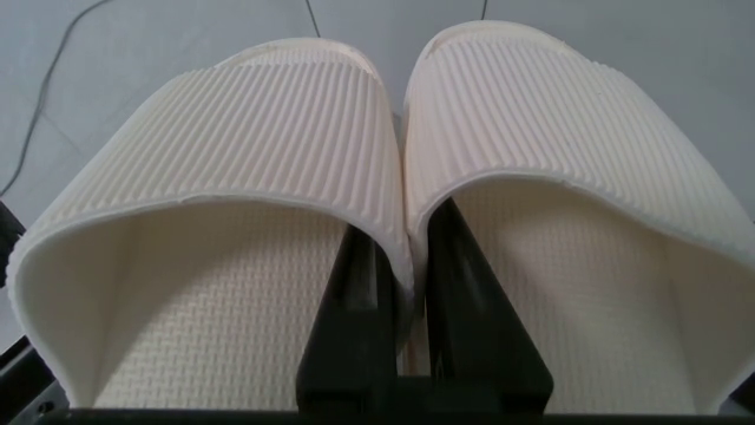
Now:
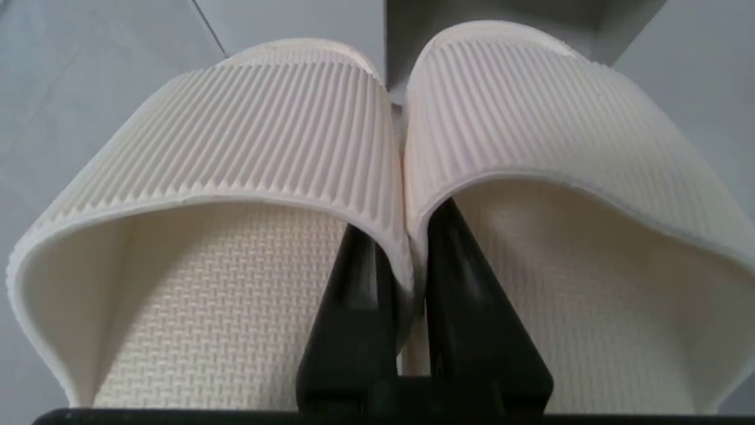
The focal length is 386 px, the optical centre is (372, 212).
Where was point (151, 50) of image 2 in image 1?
[275, 24]
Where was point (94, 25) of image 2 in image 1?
out of view
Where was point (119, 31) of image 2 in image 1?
out of view
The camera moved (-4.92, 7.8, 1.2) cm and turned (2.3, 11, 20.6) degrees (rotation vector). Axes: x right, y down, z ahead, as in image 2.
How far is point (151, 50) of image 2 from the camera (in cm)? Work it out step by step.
Same point in image 1: (275, 24)
Lens distortion: small
Without the rotation = (275, 24) rotated by (-2.3, -11, -20.6) degrees = (132, 90)
Disparity in y = 90 − 50 = 40 px
Pixels from centre = 90 − 212 = -122 px
Depth = (focal length × move down − pixels from centre × move ahead) ÷ disparity = (386 × 7.8 − (-122) × 1.2) ÷ 40 = (3010.8 − (-146.4)) ÷ 40 = 3157.2 ÷ 40 = 78.9 cm
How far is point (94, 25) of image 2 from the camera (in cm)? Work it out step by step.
Same point in image 1: out of view, so can't triangulate
Depth ≈ 82.2 cm
